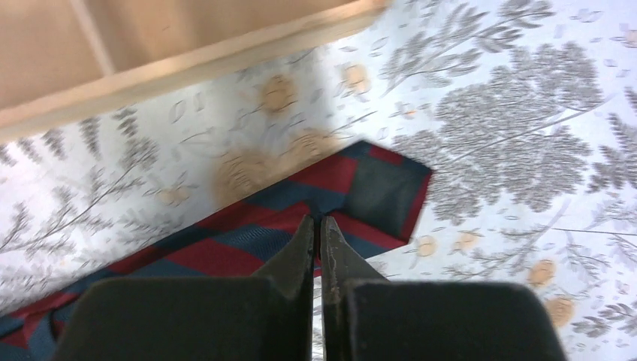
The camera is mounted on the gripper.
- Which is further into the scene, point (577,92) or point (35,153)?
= point (577,92)
